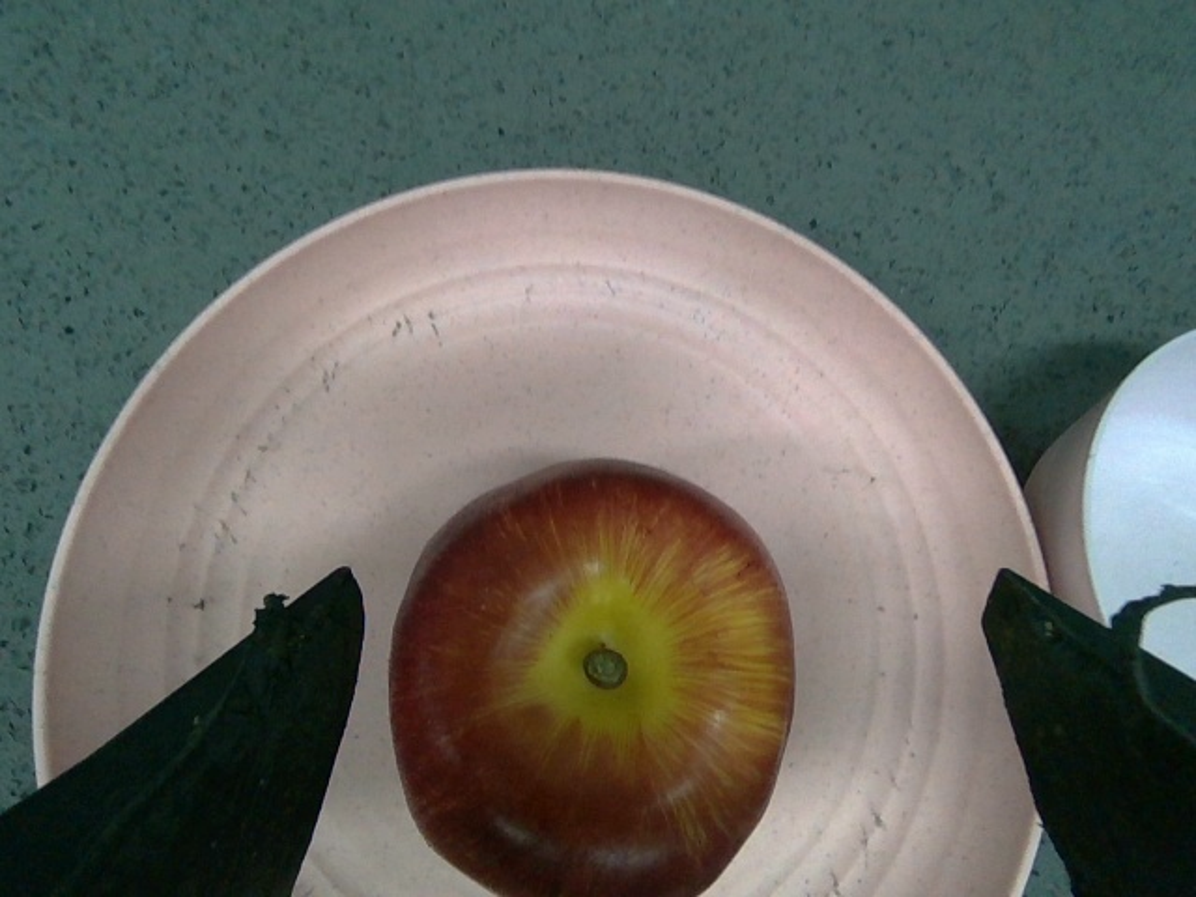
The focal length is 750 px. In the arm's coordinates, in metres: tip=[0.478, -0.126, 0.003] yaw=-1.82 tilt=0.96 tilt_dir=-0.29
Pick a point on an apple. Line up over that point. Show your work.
Apple: at (591, 649)
Spot straight below the gripper: (653, 622)
Error right in the picture: about -0.010 m
Error up in the picture: about -0.005 m
Picture right, in the arm's axes = (cos(yaw), sin(yaw)) = (cos(-1.82), sin(-1.82)) = (-0.247, -0.969)
Picture up, in the arm's axes = (-sin(yaw), cos(yaw)) = (0.969, -0.247)
Move = error right * picture right + error up * picture up = -0.010 * (-0.247, -0.969) + (-0.005) * (0.969, -0.247) = (-0.002, 0.011) m
New position = tip + move = (0.478, -0.126) + (-0.002, 0.011) = (0.476, -0.115) m
Distance to move = sqrt((-0.002)^2 + 0.011^2) = 0.011 m
Lined up to begin with (within 0.02 m)? 0.011 < 0.02, so yes
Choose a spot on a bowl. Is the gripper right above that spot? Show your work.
Bowl: at (1140, 533)
Spot straight below the gripper: (653, 622)
Error right in the picture: about 0.154 m
Error up in the picture: about 0.046 m
Picture right, in the arm's axes = (cos(yaw), sin(yaw)) = (cos(-1.82), sin(-1.82)) = (-0.247, -0.969)
Picture up, in the arm's axes = (-sin(yaw), cos(yaw)) = (0.969, -0.247)
Move = error right * picture right + error up * picture up = 0.154 * (-0.247, -0.969) + 0.046 * (0.969, -0.247) = (0.007, -0.161) m
New position = tip + move = (0.478, -0.126) + (0.007, -0.161) = (0.485, -0.287) m
Distance to move = sqrt(0.007^2 + (-0.161)^2) = 0.161 m
Lined up (within 0.02 m)? 0.161 >= 0.02, so no
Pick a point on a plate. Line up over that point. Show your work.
Plate: at (475, 331)
Spot straight below the gripper: (653, 622)
Error right in the picture: about -0.039 m
Error up in the picture: about 0.089 m
Picture right, in the arm's axes = (cos(yaw), sin(yaw)) = (cos(-1.82), sin(-1.82)) = (-0.247, -0.969)
Picture up, in the arm's axes = (-sin(yaw), cos(yaw)) = (0.969, -0.247)
Move = error right * picture right + error up * picture up = -0.039 * (-0.247, -0.969) + 0.089 * (0.969, -0.247) = (0.096, 0.016) m
New position = tip + move = (0.478, -0.126) + (0.096, 0.016) = (0.574, -0.110) m
Distance to move = sqrt(0.096^2 + 0.016^2) = 0.097 m
Lined up to begin with (within 0.02 m)? 0.097 >= 0.02, so no
